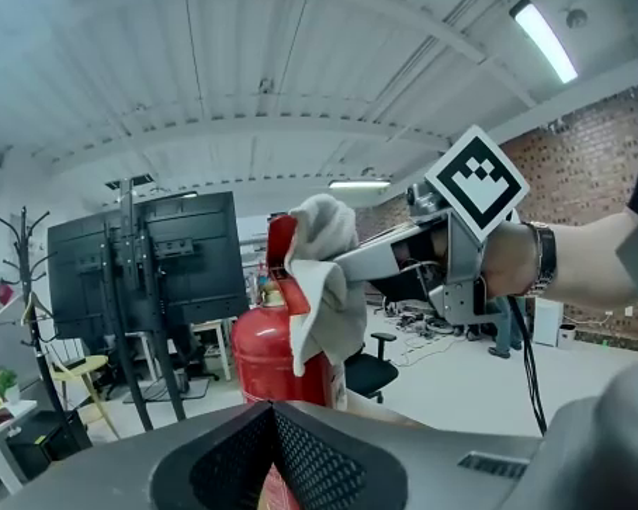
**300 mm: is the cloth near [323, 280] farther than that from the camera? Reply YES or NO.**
NO

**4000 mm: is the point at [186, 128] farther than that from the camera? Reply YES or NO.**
NO

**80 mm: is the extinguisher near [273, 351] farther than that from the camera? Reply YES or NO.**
YES

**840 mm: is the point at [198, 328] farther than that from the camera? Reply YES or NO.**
YES

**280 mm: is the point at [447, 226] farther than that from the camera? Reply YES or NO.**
NO

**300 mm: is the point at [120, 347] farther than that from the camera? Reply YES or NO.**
YES

